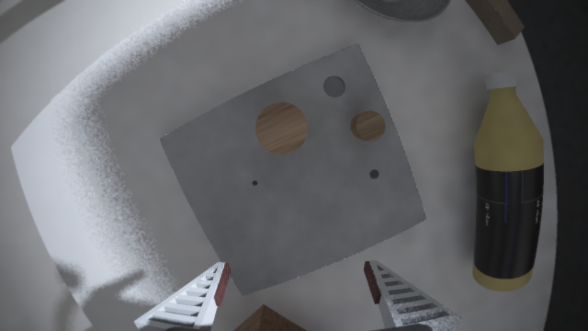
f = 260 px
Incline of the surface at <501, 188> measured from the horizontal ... 58°
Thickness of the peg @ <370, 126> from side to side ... 2.2 cm
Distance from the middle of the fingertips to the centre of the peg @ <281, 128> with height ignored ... 7.1 cm
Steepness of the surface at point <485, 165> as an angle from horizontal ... 85°
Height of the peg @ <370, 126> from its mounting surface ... 2.1 cm
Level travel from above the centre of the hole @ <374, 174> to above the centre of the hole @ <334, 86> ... 7.9 cm
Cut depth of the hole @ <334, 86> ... 0.7 cm
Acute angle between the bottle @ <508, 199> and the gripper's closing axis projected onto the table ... 80°
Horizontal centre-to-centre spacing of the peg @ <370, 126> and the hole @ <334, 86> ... 4.0 cm
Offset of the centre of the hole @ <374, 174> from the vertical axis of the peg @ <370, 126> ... 4.1 cm
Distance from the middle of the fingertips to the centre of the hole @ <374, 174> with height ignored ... 7.2 cm
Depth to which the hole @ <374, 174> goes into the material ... 0.6 cm
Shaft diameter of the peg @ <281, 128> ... 3.0 cm
